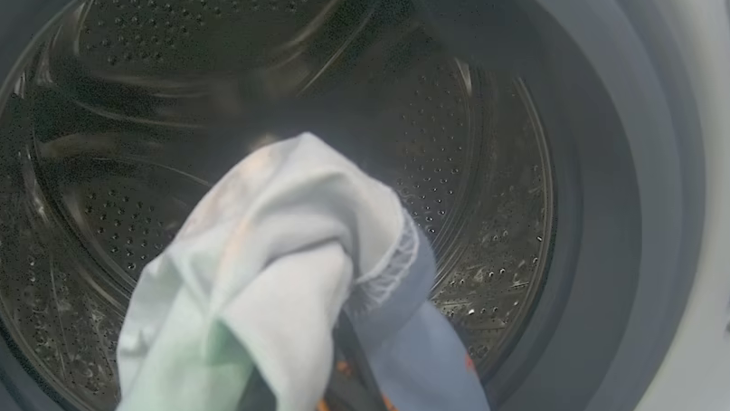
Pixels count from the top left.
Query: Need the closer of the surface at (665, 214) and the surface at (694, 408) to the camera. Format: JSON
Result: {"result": "surface at (665, 214)"}
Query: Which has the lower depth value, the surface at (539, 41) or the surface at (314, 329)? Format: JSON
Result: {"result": "surface at (314, 329)"}
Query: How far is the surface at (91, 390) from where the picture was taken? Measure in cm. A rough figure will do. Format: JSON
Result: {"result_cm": 25}
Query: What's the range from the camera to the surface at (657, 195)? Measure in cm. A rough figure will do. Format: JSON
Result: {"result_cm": 17}
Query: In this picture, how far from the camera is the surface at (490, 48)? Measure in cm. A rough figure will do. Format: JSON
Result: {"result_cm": 17}
